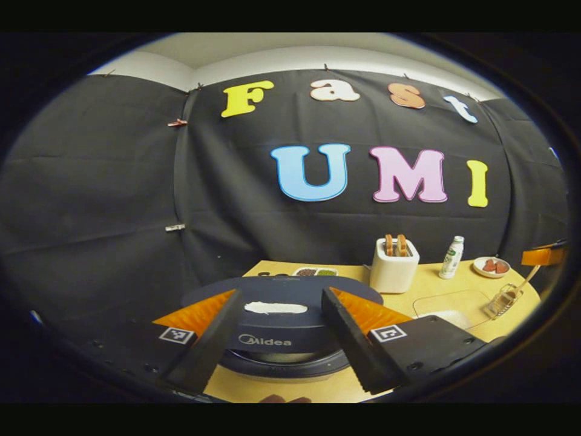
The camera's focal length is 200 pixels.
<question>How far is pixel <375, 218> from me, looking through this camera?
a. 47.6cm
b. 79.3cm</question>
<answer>b. 79.3cm</answer>
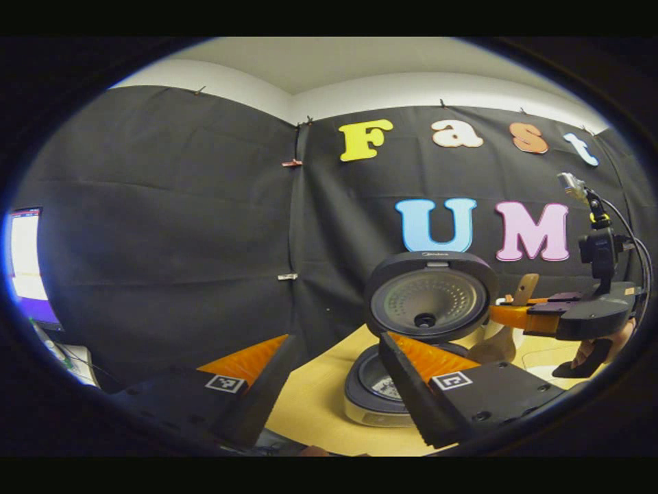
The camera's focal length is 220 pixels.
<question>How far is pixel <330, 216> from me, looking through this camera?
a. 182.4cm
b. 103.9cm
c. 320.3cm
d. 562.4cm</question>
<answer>b. 103.9cm</answer>
